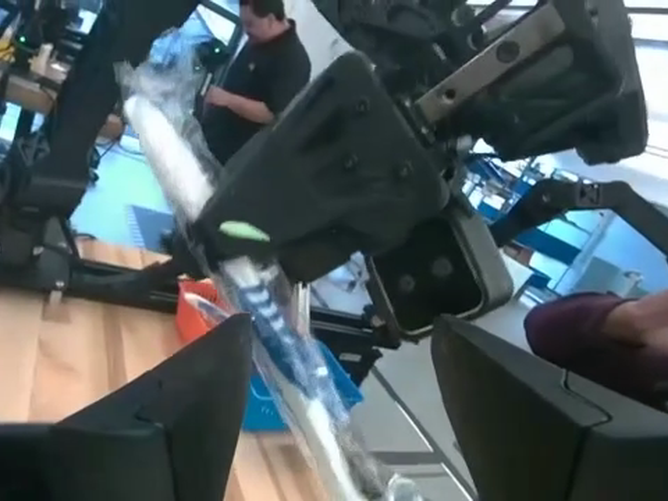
- how do i move the hand so it points straight at the blue tray seen at column 265, row 419, left/right and up/down
Report lengths in m.
- Left 0.058m, then down 0.274m
- If we only count the gripper's forward direction, how far is the blue tray seen at column 265, row 419 from the fingertips? Report lengths in m.
- Roughly 0.296m
